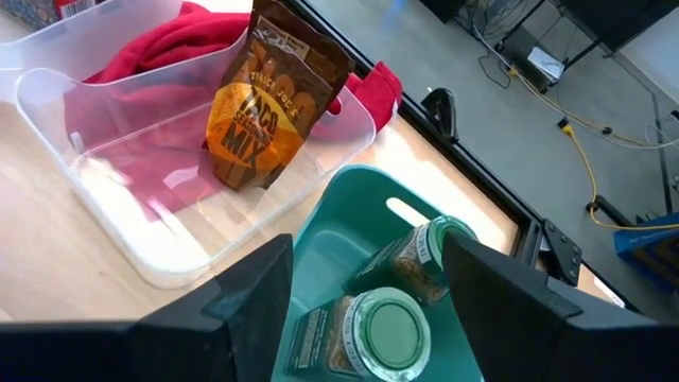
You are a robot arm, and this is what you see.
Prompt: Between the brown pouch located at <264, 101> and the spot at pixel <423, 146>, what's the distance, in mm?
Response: Approx. 244 mm

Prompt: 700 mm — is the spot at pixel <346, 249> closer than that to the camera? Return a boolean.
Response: True

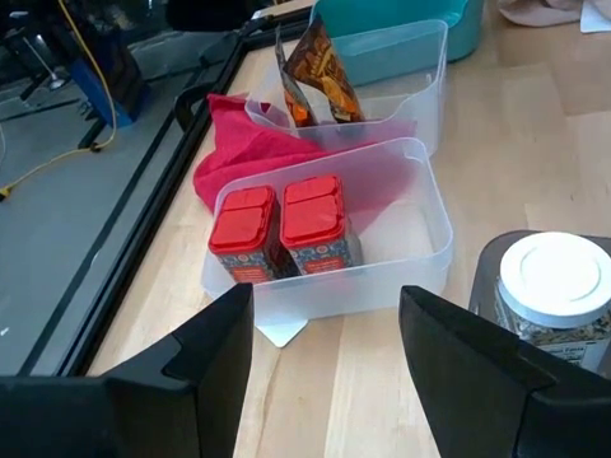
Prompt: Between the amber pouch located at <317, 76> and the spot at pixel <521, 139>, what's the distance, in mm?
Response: Approx. 206 mm

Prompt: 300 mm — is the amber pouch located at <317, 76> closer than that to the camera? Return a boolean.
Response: False

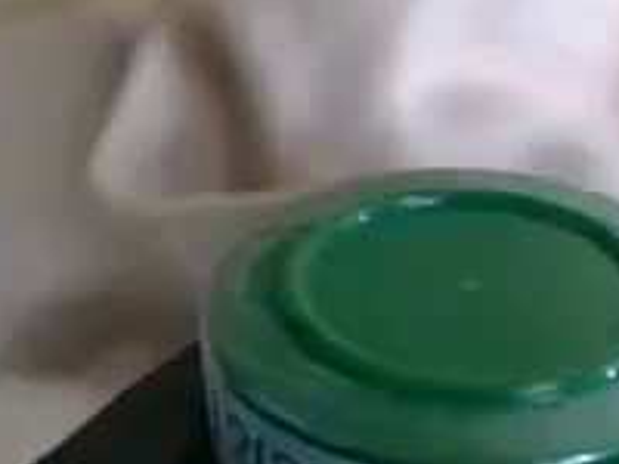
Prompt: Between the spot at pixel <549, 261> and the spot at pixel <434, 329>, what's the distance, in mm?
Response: Approx. 14 mm

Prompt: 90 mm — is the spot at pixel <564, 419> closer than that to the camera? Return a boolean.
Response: True

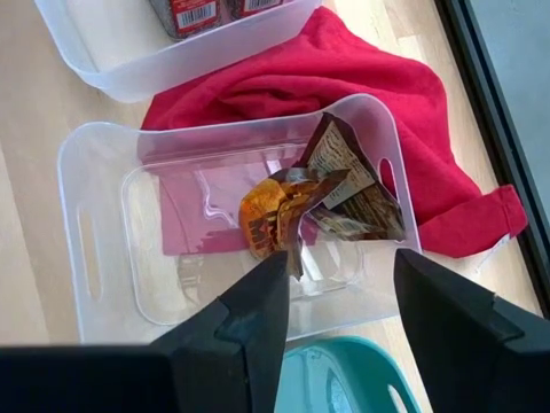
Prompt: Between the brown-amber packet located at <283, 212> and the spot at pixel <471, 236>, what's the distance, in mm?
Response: Approx. 161 mm

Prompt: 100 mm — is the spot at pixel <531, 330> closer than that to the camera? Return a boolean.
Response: True

